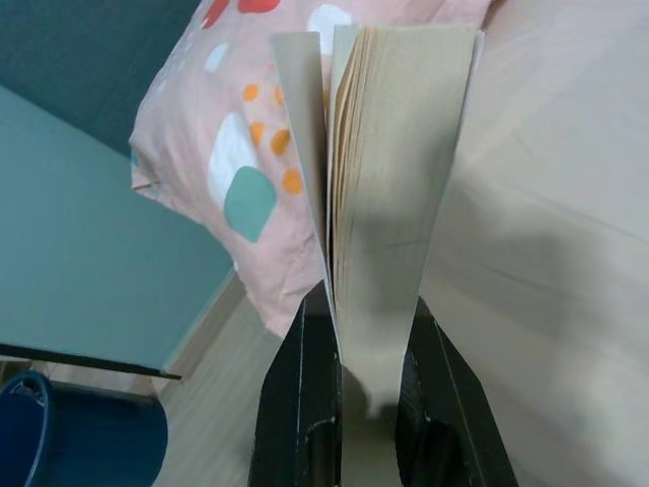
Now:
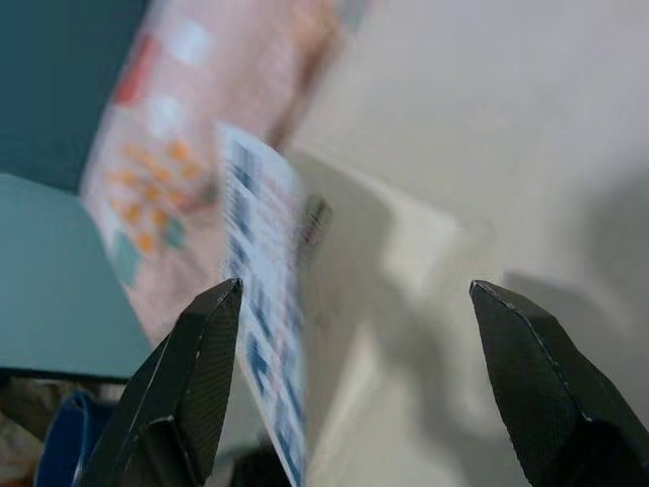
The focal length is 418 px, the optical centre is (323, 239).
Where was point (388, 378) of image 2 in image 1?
out of view
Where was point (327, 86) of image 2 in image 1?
[576, 22]
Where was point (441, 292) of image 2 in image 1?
out of view
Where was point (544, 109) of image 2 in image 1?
out of view
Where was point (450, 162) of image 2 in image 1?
out of view
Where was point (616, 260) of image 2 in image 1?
out of view
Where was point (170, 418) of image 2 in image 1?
on the gripper
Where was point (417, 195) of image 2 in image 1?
out of view
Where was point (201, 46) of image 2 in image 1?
out of view
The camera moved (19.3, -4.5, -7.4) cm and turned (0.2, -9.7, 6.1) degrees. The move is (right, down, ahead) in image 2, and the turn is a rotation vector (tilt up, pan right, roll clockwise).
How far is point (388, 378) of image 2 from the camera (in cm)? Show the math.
Match in image 1: out of view, so can't triangulate
Depth by eye ~ 16.8 cm
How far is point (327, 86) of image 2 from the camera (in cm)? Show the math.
Match in image 1: (576, 22)
Lens distortion: small
Without the rotation = (576, 22) rotated by (-0.2, 9.7, -6.1) degrees = (655, -36)
Disparity in x = 655 - 327 = 328 px
Pixels from centre = 655 - 323 = 332 px
Depth = (focal length * move right - pixels from centre * move ahead) / disparity = (418 * 19.3 - 332 * (-7.4)) / 328 = (8067.4 - (-2456.8)) / 328 = 10524.2 / 328 = 32.1 cm
